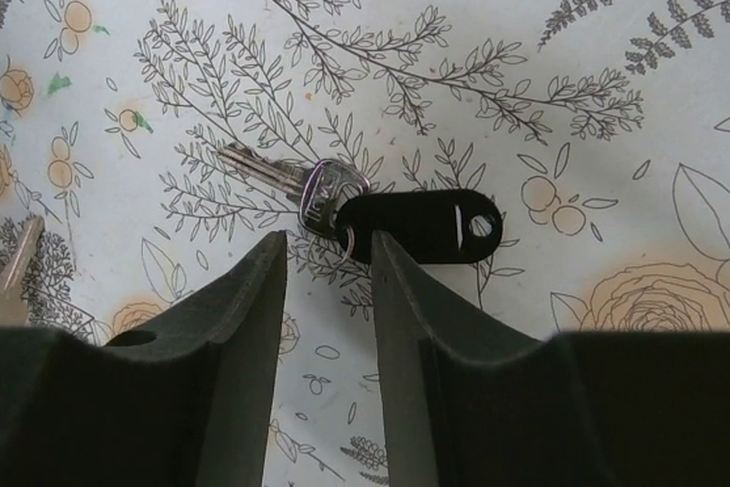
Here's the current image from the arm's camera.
the black tag near (423,225) lateral side - Right
